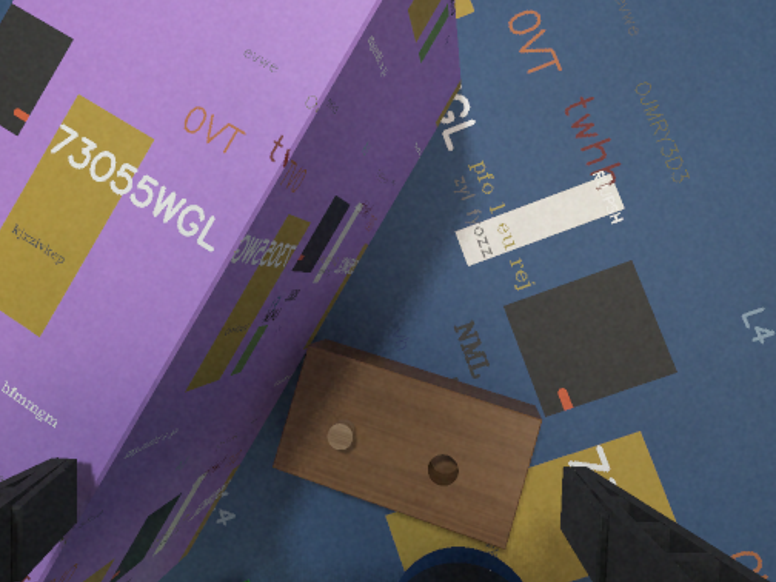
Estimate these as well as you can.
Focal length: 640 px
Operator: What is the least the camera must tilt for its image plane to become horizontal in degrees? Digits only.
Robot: 8
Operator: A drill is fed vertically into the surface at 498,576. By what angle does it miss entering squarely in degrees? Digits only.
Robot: 89
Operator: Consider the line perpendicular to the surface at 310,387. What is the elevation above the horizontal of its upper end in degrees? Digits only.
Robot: 90
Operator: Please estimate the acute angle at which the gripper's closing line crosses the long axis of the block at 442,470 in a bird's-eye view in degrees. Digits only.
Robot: 15
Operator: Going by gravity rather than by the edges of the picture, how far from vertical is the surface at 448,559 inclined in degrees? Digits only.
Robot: 0
